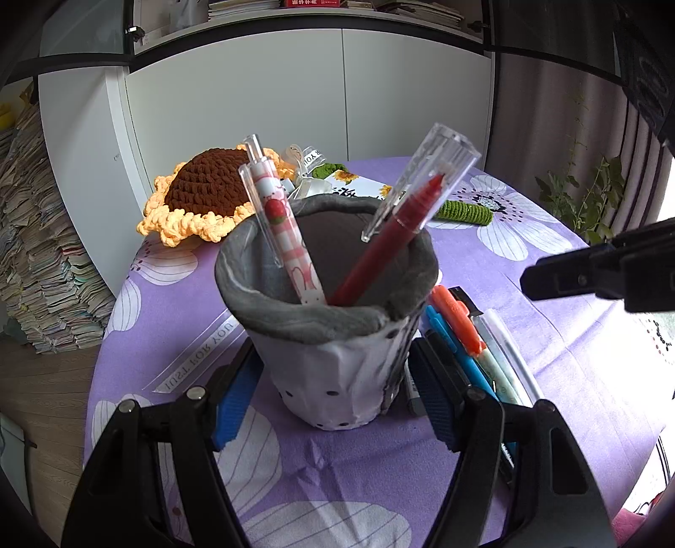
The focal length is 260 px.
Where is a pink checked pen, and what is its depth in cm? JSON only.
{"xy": [284, 231], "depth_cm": 9.0}
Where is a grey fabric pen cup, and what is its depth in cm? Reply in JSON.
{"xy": [333, 358], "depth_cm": 6.5}
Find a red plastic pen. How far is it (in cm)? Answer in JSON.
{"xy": [382, 257], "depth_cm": 8.1}
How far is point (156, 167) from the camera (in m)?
0.47
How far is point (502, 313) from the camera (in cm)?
17.4
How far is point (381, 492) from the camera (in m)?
0.09
